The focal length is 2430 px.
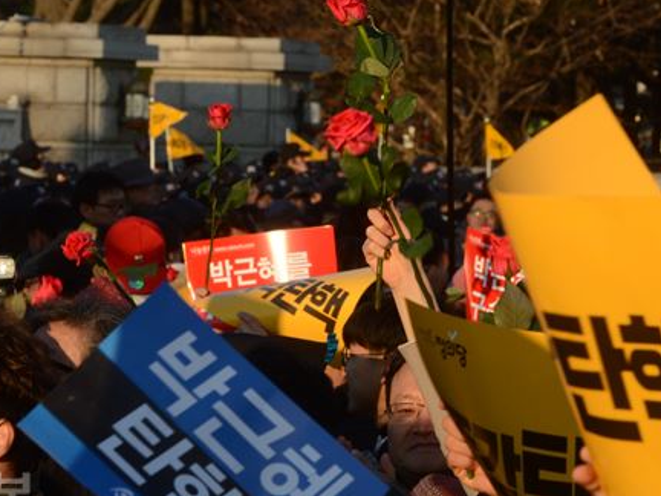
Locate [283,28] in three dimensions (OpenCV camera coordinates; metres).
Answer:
(-0.79, -3.73, 41.27)

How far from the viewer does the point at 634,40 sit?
134 ft

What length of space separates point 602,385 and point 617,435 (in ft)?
0.23

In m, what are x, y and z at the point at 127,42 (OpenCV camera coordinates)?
(-2.29, -2.32, 27.40)

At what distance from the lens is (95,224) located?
10.9 meters

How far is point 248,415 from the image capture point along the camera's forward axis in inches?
137

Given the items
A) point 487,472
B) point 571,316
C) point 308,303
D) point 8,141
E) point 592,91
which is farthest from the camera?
point 592,91

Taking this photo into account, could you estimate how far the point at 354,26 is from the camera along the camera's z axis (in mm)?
4750

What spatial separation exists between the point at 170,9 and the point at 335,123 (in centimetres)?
4131

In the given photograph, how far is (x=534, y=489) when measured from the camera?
361cm

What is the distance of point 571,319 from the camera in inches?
121

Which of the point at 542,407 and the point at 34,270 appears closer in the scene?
the point at 542,407

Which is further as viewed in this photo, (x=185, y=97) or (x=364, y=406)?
(x=185, y=97)

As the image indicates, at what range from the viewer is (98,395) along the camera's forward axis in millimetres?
3403

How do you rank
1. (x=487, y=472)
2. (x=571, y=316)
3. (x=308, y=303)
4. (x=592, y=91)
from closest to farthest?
(x=571, y=316) → (x=487, y=472) → (x=308, y=303) → (x=592, y=91)

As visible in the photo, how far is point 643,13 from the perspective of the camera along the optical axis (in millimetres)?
38015

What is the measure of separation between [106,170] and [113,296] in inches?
195

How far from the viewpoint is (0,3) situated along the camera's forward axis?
1858 inches

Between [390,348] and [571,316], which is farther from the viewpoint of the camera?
[390,348]

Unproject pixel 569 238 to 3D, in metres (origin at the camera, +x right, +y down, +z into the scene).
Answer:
(0.29, -0.01, 2.98)

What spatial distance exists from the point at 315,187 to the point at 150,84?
13077 millimetres

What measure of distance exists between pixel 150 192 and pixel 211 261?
414 centimetres

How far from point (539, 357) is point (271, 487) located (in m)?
0.43
